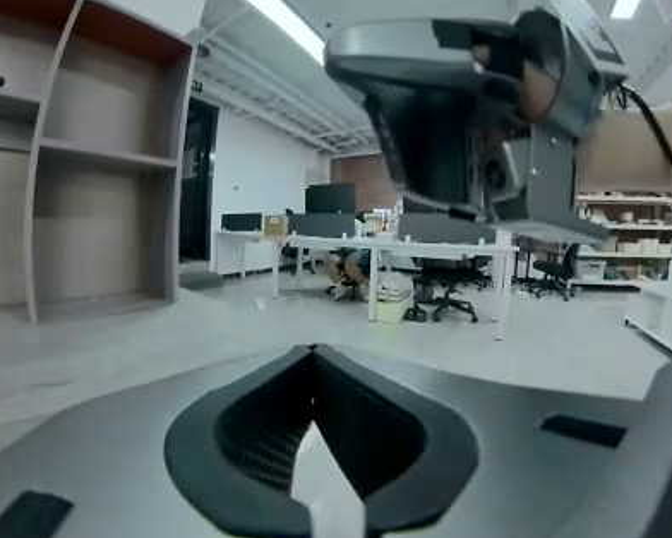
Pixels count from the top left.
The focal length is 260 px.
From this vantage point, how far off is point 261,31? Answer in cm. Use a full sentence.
In this image, the depth of point 261,31 is roughly 181.0 cm.
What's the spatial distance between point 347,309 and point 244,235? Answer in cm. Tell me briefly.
Straight-line distance, point 347,309 to point 244,235: 145.3 cm.
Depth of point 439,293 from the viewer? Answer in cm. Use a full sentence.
The range from the camera to point 439,293 is 317.1 cm.
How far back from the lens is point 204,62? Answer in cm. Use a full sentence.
The distance from the camera to point 204,62 is 218.0 cm.
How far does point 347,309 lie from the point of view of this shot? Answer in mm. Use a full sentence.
Point 347,309 sits 2868 mm from the camera.
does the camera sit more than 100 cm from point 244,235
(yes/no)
yes
